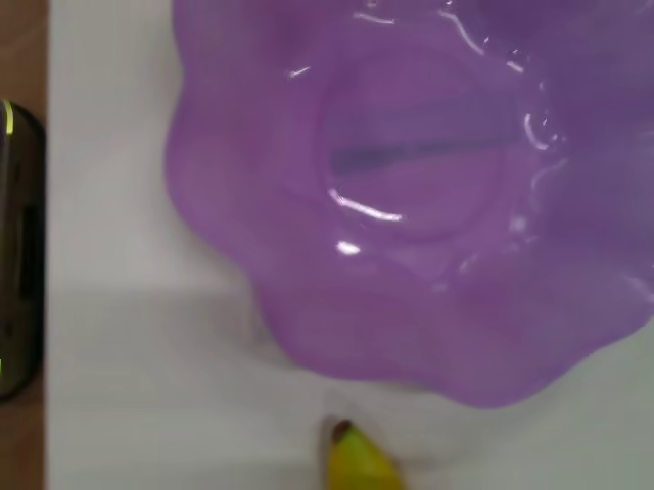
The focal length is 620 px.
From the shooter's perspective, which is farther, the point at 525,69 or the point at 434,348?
the point at 525,69

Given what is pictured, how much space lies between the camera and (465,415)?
0.983 ft

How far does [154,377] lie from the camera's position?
10.76 inches

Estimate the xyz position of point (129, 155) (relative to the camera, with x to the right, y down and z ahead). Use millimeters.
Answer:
(-92, -41, 279)

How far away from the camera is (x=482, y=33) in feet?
1.005

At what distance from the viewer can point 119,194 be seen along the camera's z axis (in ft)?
0.908

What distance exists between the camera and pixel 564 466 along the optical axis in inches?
12.09

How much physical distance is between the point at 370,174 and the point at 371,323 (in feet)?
0.256

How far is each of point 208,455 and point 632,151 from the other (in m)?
0.234

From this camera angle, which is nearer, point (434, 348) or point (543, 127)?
point (434, 348)

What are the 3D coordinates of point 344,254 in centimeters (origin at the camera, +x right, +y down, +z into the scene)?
(0.5, 0.4, 28.6)

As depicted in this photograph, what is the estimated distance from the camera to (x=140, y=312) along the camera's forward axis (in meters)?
0.274

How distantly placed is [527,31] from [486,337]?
0.149 meters

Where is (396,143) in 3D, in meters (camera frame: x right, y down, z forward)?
(0.030, -0.050, 0.298)

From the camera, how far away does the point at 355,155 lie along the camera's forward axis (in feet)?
0.962

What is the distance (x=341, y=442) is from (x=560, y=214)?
0.481 ft

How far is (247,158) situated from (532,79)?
148 mm

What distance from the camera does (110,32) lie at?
0.928ft

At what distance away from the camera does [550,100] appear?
0.303 metres

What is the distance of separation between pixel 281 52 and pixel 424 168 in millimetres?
86
